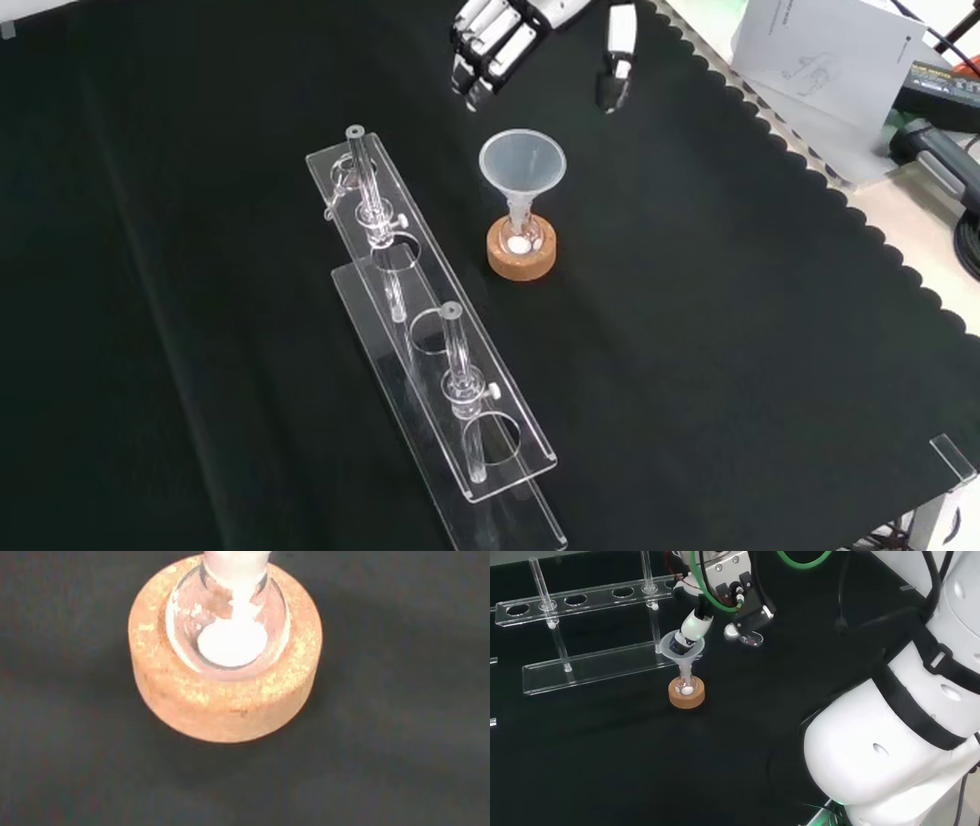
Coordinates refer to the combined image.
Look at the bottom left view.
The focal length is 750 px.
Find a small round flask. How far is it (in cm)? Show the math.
Position in the image: (231, 627)
Edge pixels: (166, 605), (286, 605)
Size in the image = 286 − 166 = 120 px
True size ≈ 4.7 cm
Distance = focal length × true size ÷ size in the image = 750 × 4.7 ÷ 120 = 29.4 cm
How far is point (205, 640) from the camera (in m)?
0.30
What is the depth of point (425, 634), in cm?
36.1
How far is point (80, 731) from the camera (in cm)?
30.5
